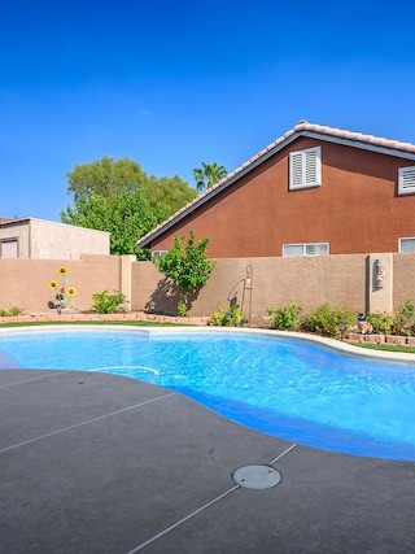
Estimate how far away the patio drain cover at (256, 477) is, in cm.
299.6
